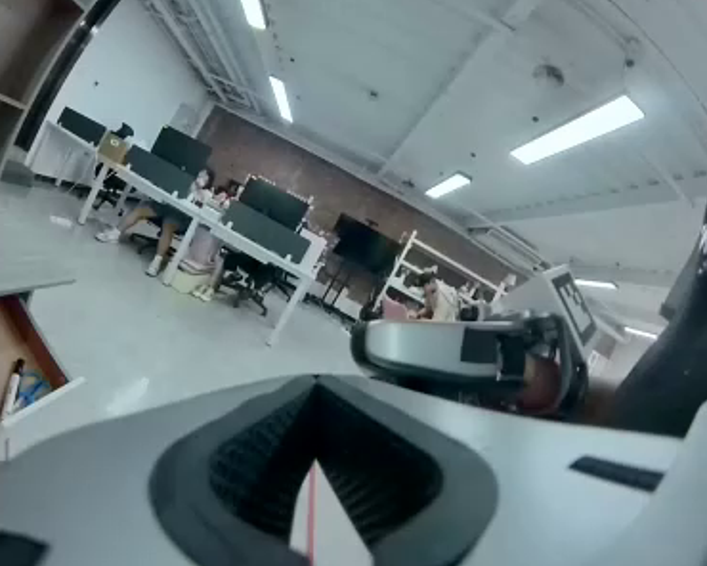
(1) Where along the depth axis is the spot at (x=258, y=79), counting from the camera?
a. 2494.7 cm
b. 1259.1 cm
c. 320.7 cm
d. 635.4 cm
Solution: c
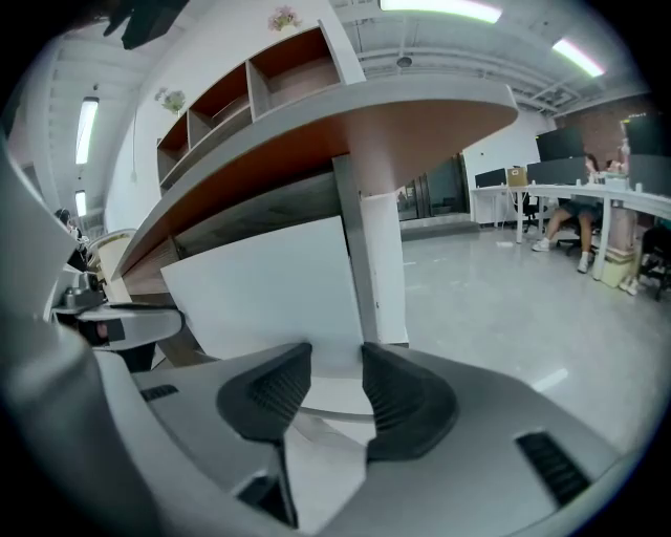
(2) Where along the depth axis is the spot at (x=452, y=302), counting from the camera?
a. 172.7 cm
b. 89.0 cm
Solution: b
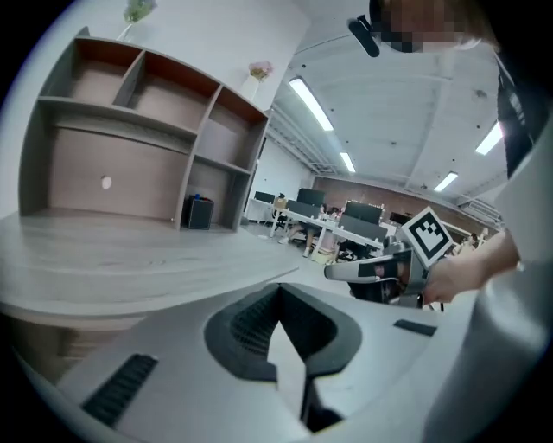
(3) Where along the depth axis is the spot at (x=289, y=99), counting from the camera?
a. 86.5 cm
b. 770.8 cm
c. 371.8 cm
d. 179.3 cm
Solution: d
